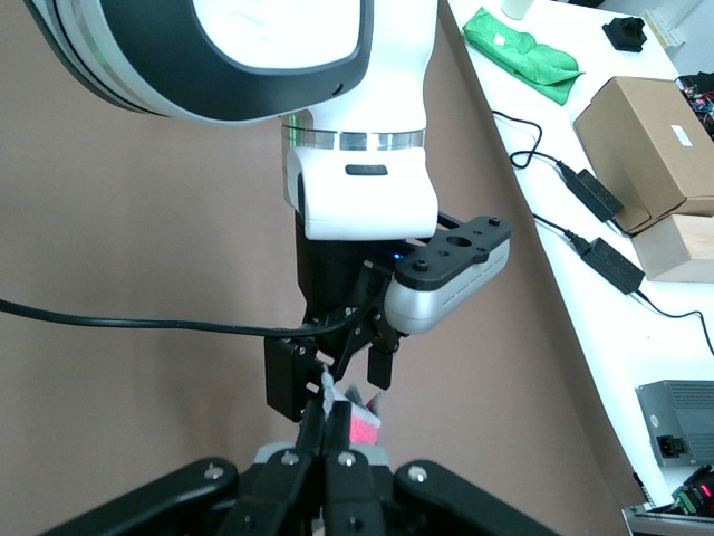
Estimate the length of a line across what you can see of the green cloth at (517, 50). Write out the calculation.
Real size ≈ 27.9 cm
Edge pixels: (469, 21), (572, 84)
Apparent size = √((572 - 469)² + (84 - 21)²) = 121 px
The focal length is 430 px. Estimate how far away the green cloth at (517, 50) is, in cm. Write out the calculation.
Distance = focal length × real size / apparent size = 430 × 27.9 / 121 = 99.1 cm
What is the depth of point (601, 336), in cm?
71.4
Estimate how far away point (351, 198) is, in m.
0.213
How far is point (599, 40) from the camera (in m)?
1.167
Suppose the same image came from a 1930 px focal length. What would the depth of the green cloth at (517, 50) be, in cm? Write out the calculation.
Distance = focal length × real size / apparent size = 1930 × 27.9 / 121 = 445.0 cm
